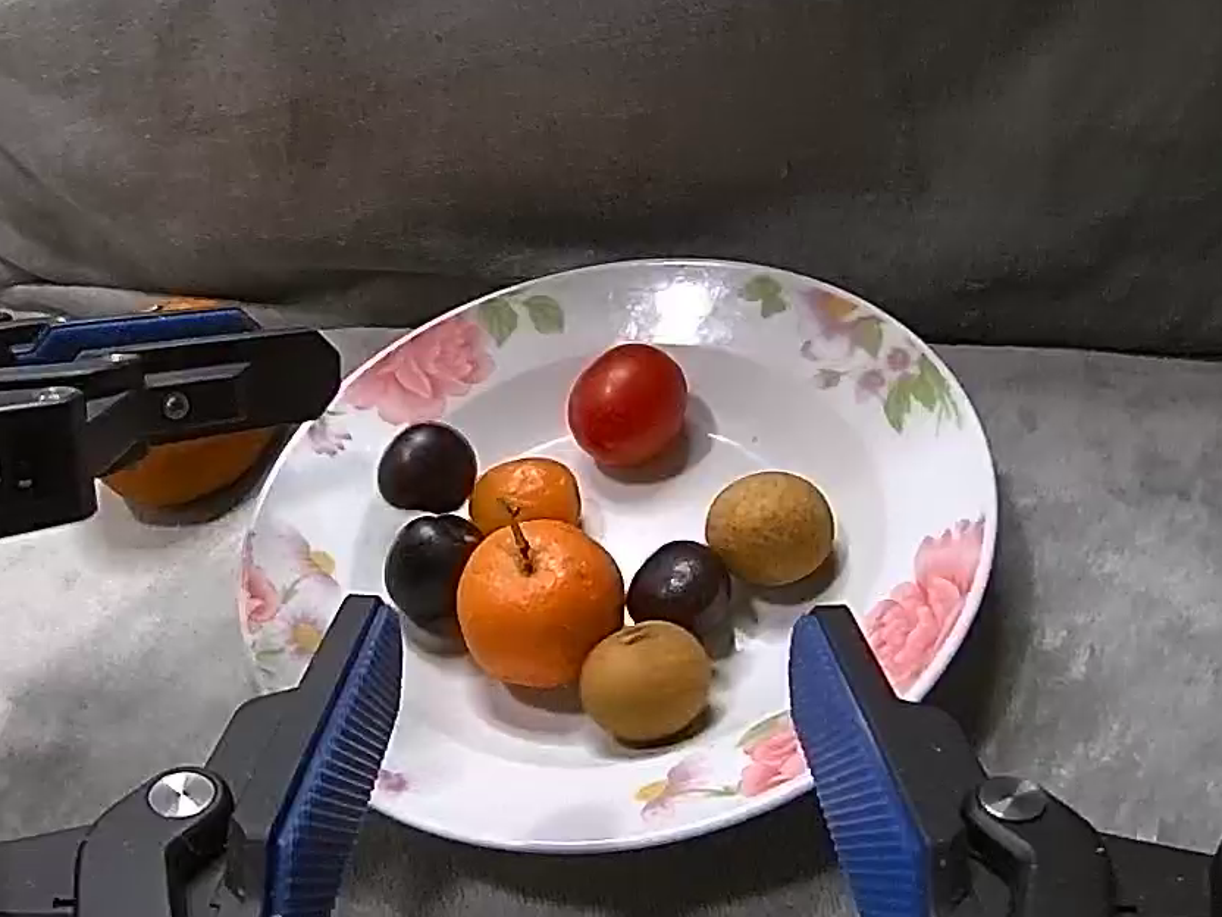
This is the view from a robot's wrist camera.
Q1. i want the floral white plate near (x=701, y=303) where the red tomato near (x=627, y=406) is. how far left/right, up/down and forward/back in camera terms?
A. right 23 millimeters, up 29 millimeters and back 29 millimeters
B. right 23 millimeters, down 29 millimeters and back 29 millimeters
C. left 23 millimeters, down 29 millimeters and back 29 millimeters
D. left 23 millimeters, up 29 millimeters and back 29 millimeters
A1. C.

Q2. Is the red tomato near (x=627, y=406) too wide to fit in the gripper, which opens to 74 millimeters?
A. Yes
B. No
A2. B.

Q3. From the stemmed mandarin near (x=542, y=604), in which camera directions and by how much does the floral white plate near (x=701, y=303) lie? Left/right, up/down, forward/back please.
A. right 42 millimeters, up 69 millimeters and forward 80 millimeters
B. left 42 millimeters, up 69 millimeters and forward 80 millimeters
C. right 42 millimeters, down 69 millimeters and forward 80 millimeters
D. left 42 millimeters, down 69 millimeters and forward 80 millimeters
A3. A.

